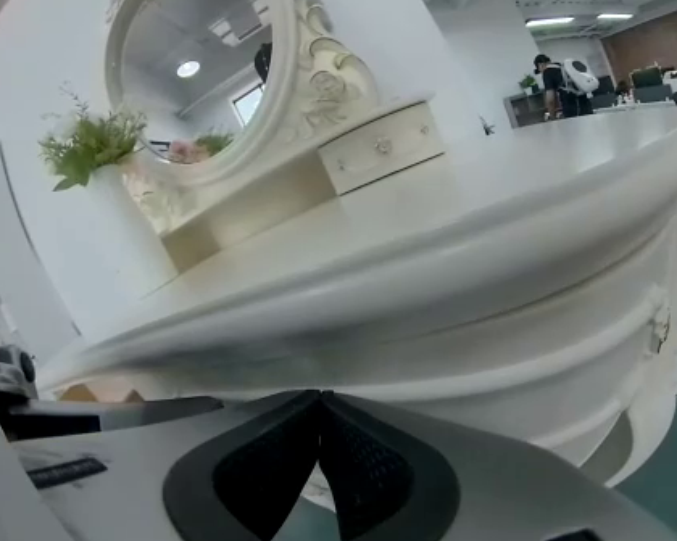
distance from camera to point (191, 189)	466mm
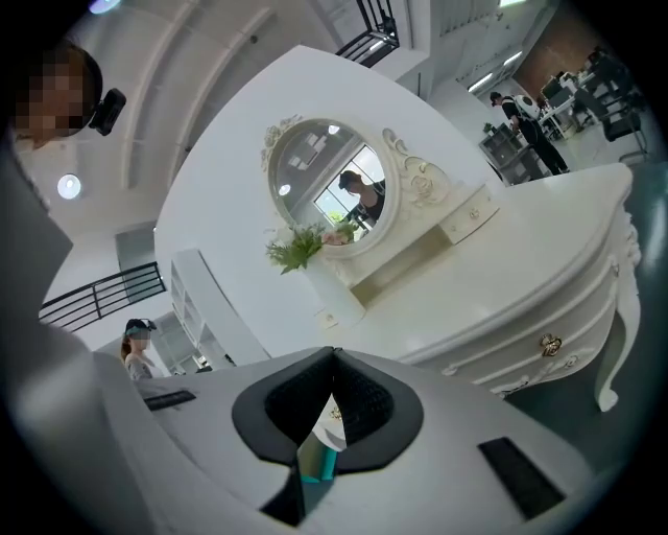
distance from camera to point (413, 280)	394mm
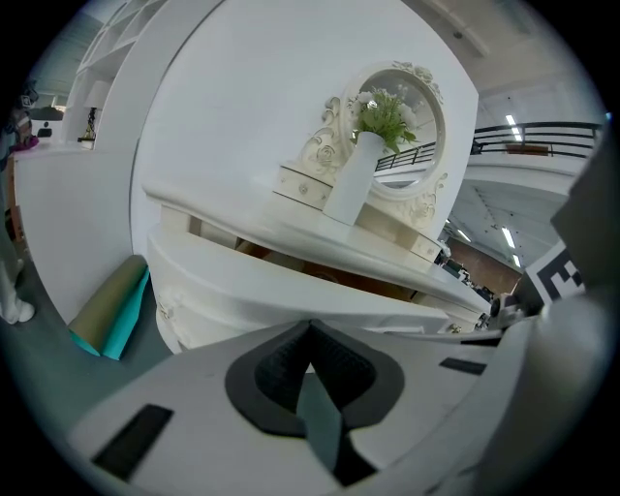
distance from camera to point (311, 124)	433mm
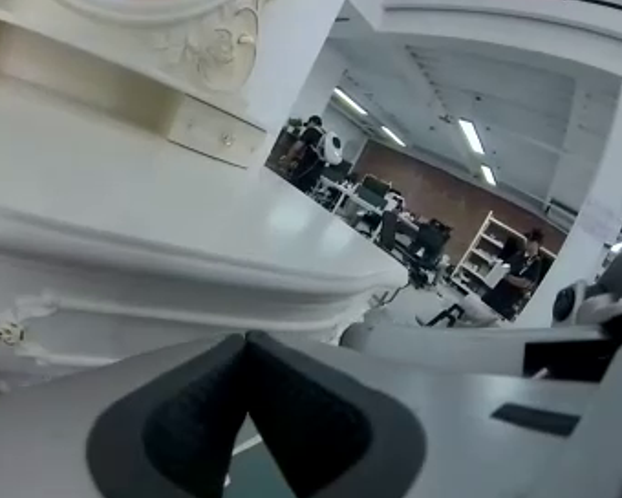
distance from camera to point (61, 308)	126mm
